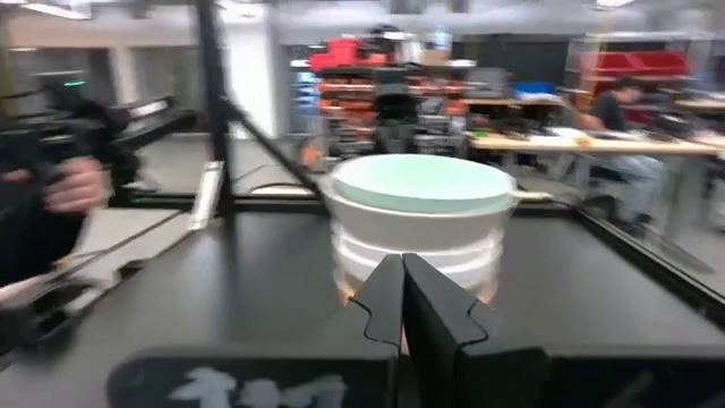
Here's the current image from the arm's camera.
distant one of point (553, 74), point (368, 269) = point (553, 74)
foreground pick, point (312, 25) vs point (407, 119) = point (407, 119)
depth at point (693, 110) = 313 centimetres
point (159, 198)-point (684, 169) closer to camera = point (159, 198)
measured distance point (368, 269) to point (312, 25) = 480 centimetres
